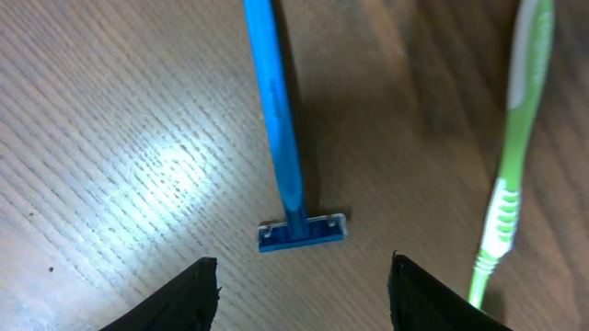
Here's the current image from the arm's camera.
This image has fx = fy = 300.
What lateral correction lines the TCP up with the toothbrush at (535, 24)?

right: 96 millimeters

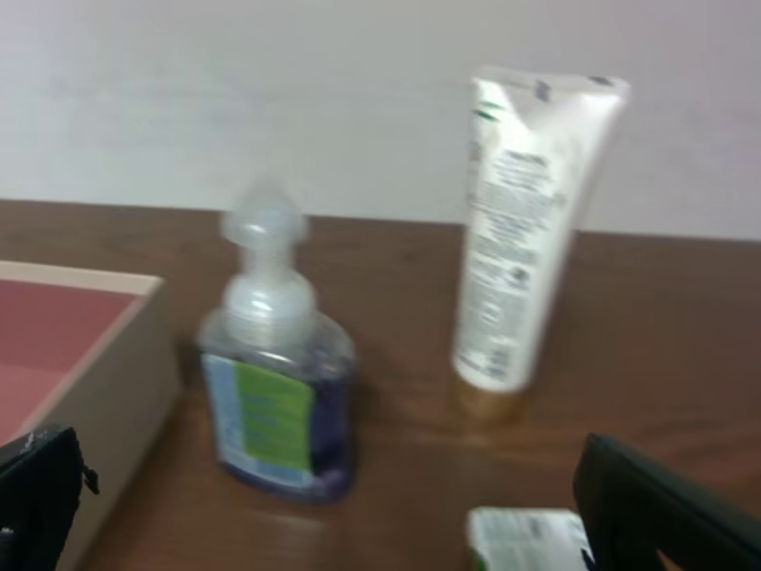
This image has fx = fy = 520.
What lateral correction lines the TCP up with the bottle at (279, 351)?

left: 20 millimeters

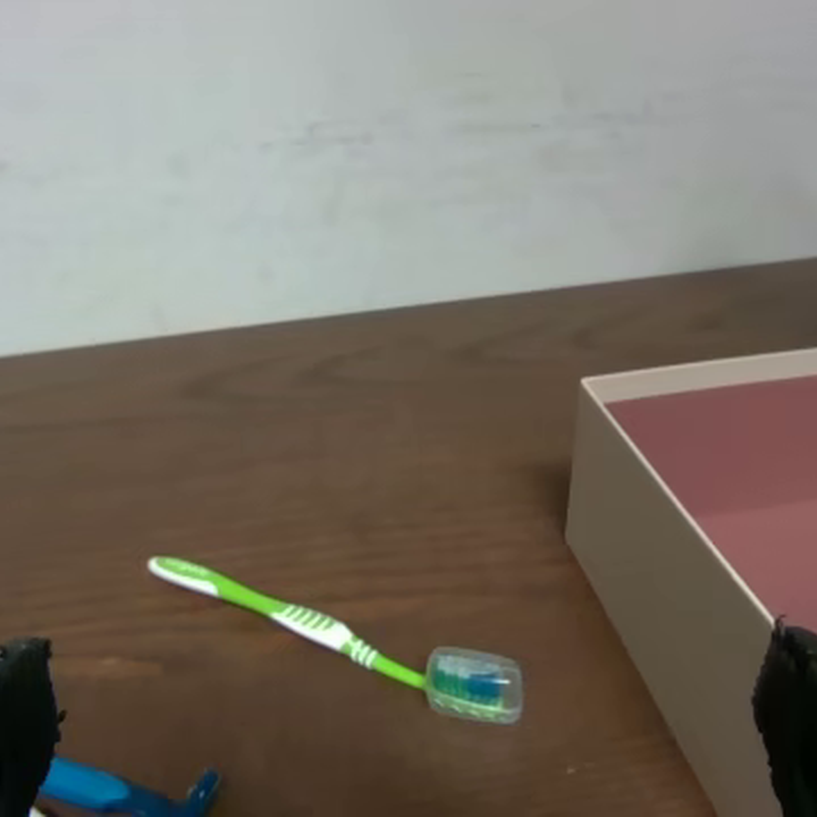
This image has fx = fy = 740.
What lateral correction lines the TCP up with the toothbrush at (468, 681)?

right: 30 millimeters

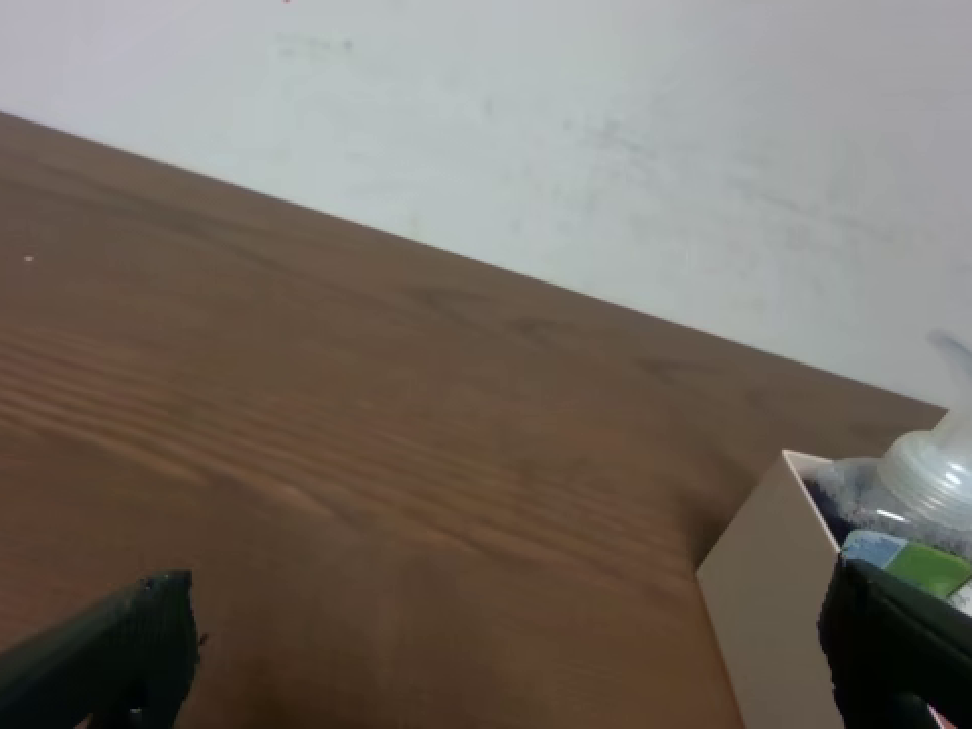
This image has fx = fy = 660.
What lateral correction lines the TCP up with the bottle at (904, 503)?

right: 168 millimeters

